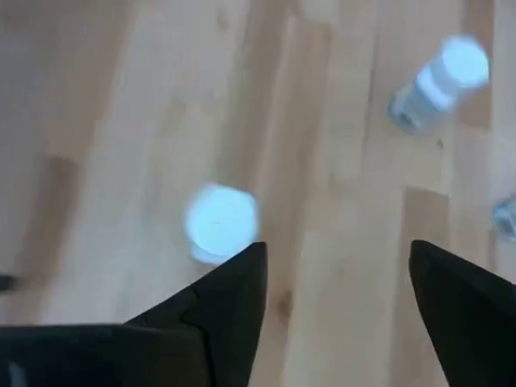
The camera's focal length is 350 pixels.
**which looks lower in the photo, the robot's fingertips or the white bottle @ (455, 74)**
The robot's fingertips

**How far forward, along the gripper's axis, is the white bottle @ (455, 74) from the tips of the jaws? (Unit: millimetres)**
172mm

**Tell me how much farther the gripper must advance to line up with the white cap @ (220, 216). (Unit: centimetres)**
8.4cm

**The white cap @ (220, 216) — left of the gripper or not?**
Yes

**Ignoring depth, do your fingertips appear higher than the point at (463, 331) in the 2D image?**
Yes

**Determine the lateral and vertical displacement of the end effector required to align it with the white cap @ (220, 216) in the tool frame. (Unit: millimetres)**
Left: 59mm and down: 22mm

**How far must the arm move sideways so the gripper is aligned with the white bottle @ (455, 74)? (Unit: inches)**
Right: 3.8in

